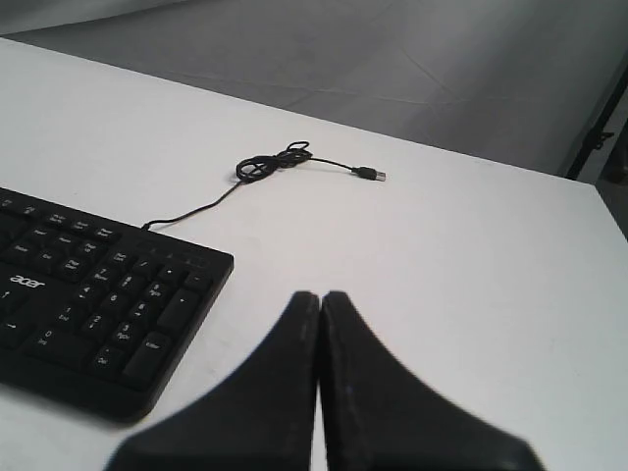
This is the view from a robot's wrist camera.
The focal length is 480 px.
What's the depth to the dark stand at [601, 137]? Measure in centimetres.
It's about 90.2 centimetres away.
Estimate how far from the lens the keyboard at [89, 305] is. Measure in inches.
Its depth is about 11.4 inches.
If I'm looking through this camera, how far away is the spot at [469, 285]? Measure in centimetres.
The spot at [469, 285] sits about 40.7 centimetres away.
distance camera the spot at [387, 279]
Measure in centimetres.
39.3 centimetres, roughly.
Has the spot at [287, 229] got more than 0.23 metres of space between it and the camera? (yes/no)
yes
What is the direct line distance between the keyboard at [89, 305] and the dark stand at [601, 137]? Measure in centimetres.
I'd say 92.4 centimetres.
